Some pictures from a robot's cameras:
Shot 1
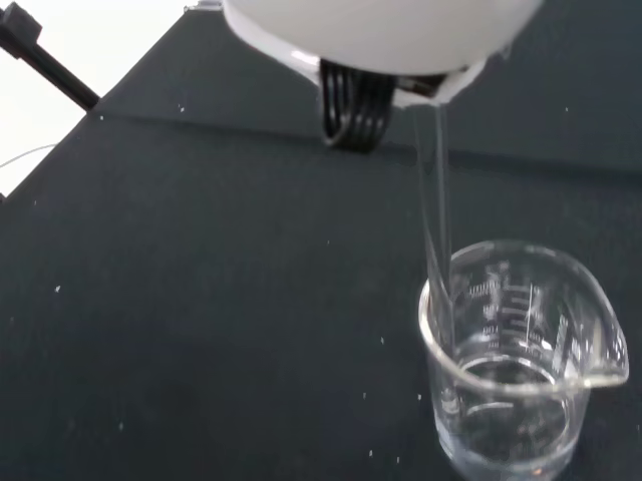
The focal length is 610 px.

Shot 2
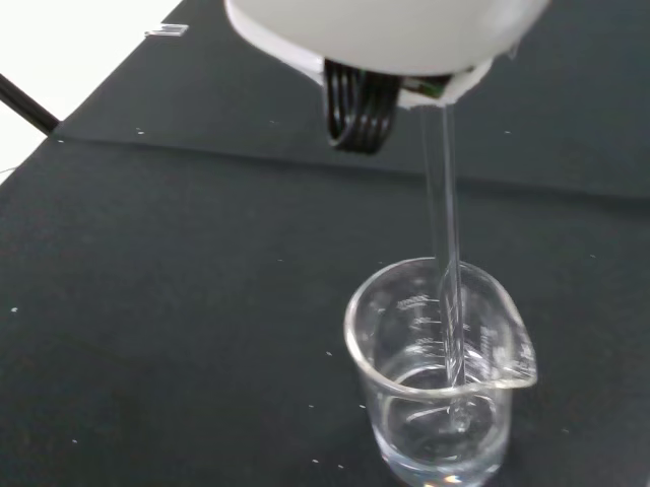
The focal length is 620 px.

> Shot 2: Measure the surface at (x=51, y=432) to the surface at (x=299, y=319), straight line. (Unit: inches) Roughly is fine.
Approx. 6 inches
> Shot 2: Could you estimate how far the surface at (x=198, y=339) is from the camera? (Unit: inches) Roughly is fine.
Approx. 15 inches
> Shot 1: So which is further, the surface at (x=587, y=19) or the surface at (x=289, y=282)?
The surface at (x=587, y=19)
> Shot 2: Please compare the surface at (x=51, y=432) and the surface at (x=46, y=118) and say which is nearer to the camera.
The surface at (x=51, y=432)
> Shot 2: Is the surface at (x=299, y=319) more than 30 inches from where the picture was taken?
Nope
